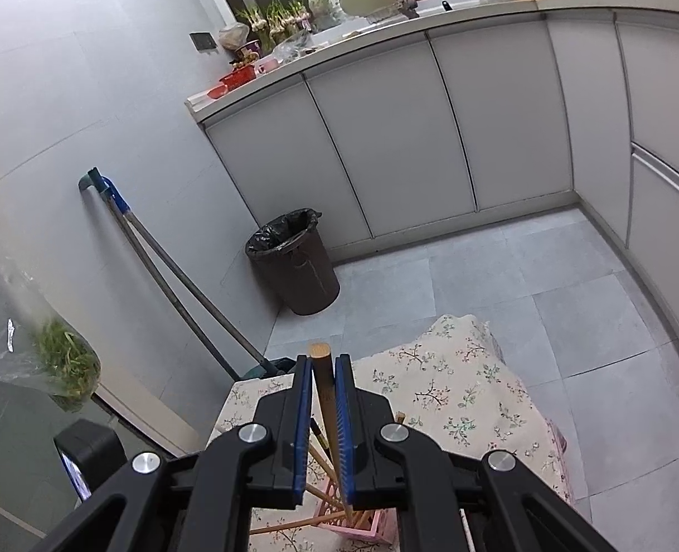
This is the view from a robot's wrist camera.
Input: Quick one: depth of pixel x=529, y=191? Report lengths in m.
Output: Roughly 1.082 m.
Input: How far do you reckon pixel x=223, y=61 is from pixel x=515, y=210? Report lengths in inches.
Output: roughly 54.4 in
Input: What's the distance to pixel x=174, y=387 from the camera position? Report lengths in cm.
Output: The camera is 73.6 cm from pixel x=174, y=387.
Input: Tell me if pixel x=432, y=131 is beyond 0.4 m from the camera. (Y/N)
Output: Y
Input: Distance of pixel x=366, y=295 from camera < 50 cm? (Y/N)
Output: N
